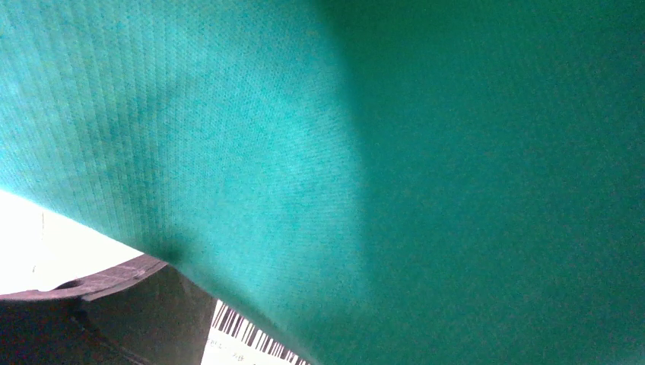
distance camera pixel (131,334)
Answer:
~74 millimeters
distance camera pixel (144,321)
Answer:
~79 millimeters
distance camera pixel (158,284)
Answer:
~86 millimeters
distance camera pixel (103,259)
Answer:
~330 millimeters
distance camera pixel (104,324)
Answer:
~65 millimeters
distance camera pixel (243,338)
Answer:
~250 millimeters
